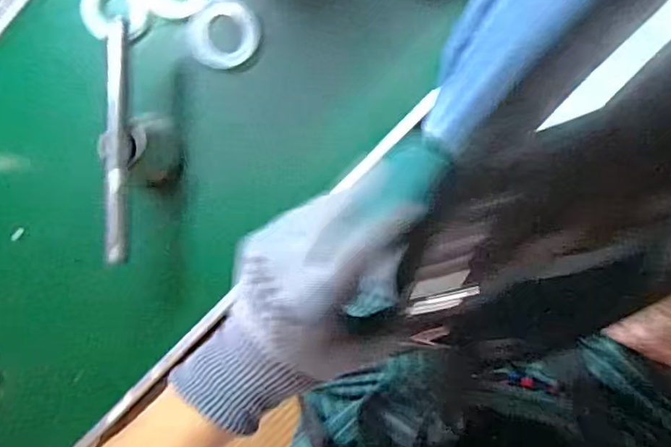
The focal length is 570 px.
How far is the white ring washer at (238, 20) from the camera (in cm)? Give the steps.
Edge pixels: (185, 33), (261, 33)
Physical size across the view ≈ 6.9 cm
Apparent size = 261 − 185 = 76 px
Distance = focal length × physical size / apparent size = 570 × 6.9 / 76 = 51.8 cm
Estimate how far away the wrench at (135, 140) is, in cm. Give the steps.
Edge pixels: (115, 18), (126, 258)
Physical size across the view ≈ 21.1 cm
Apparent size = √((126 − 115)² + (258 − 18)²) = 240 px
Distance = focal length × physical size / apparent size = 570 × 21.1 / 240 = 50.1 cm
